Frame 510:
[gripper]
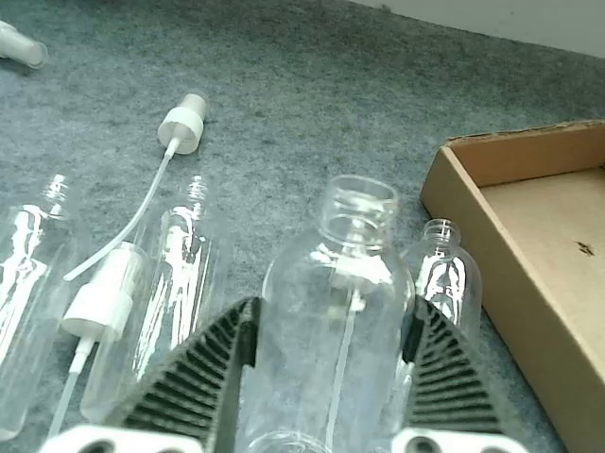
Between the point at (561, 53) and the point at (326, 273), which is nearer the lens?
The point at (326, 273)
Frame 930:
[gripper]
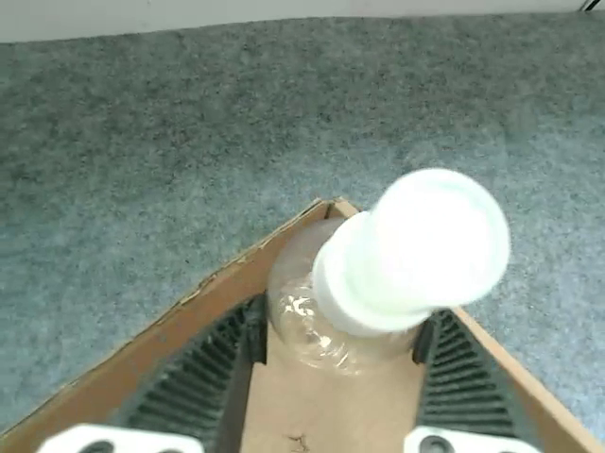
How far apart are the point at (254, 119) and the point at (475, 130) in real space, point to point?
130 millimeters
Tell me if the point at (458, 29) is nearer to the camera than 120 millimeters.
No
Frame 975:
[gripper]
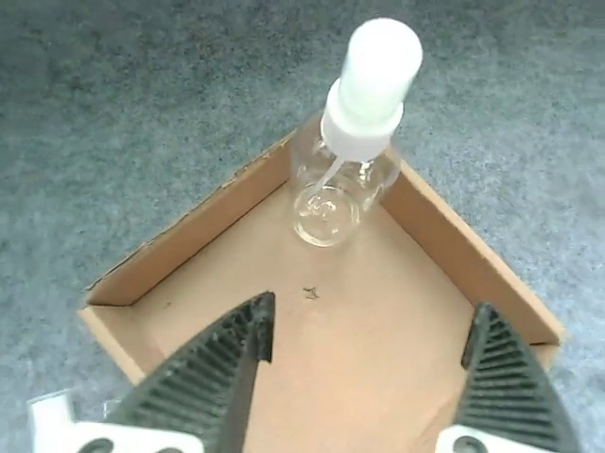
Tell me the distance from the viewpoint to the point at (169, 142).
245 millimeters
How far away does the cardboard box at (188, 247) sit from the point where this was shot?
216 millimeters
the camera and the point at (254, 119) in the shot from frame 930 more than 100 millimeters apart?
Yes
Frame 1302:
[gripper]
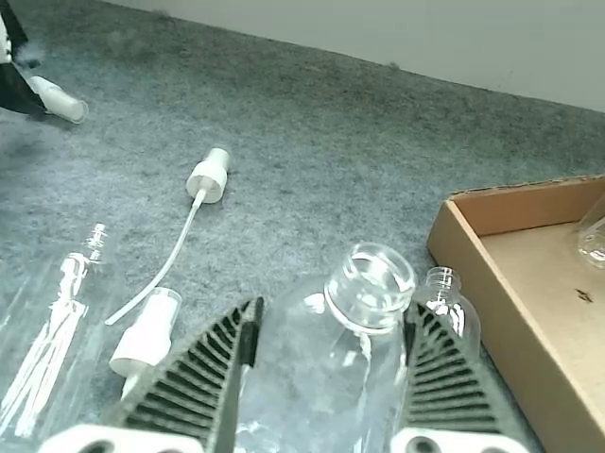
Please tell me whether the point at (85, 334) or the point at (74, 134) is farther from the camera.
The point at (74, 134)
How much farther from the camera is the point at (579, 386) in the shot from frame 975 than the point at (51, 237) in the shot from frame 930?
30 millimeters
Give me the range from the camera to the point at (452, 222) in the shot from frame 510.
226 millimeters
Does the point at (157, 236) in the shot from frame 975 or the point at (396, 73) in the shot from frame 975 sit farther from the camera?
The point at (157, 236) in the shot from frame 975
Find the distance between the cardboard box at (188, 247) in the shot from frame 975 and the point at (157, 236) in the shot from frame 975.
26 millimeters
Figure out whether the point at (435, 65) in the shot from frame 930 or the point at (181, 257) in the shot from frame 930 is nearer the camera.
The point at (181, 257) in the shot from frame 930
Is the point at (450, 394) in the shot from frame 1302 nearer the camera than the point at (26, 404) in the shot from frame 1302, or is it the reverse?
The point at (450, 394) in the shot from frame 1302
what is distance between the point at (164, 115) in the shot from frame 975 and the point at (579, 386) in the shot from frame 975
275 millimeters
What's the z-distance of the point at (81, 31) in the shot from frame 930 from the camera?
249 millimeters
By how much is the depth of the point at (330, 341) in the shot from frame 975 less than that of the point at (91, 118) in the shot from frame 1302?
101 millimeters
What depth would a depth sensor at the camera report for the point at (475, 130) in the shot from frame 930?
253 millimeters
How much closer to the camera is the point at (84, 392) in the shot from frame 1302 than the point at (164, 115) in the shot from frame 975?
57 millimeters
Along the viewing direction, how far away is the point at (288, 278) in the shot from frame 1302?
246 millimeters
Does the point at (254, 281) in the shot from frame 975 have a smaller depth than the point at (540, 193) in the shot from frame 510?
Yes
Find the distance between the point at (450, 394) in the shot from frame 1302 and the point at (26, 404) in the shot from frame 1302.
187 millimeters
